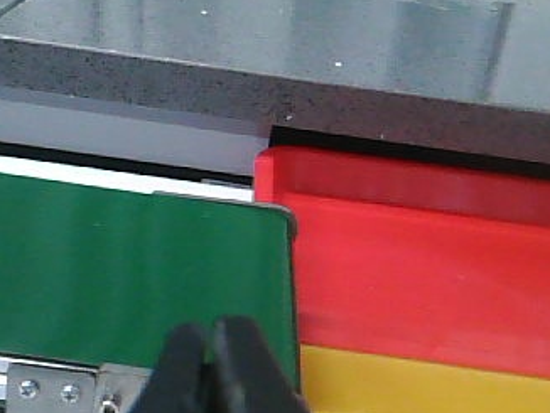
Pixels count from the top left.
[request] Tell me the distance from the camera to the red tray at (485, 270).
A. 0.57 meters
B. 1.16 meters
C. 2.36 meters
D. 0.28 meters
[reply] A.
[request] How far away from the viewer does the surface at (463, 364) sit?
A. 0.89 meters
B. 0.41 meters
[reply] B.
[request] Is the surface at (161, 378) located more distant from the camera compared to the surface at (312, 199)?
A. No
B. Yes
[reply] A.
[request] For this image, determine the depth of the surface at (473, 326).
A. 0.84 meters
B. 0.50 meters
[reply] B.
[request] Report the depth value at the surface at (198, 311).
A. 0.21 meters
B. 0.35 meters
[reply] B.
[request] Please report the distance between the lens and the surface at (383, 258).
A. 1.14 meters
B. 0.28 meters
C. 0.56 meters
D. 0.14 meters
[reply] C.
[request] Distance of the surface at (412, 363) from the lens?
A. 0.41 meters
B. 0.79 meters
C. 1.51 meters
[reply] A.
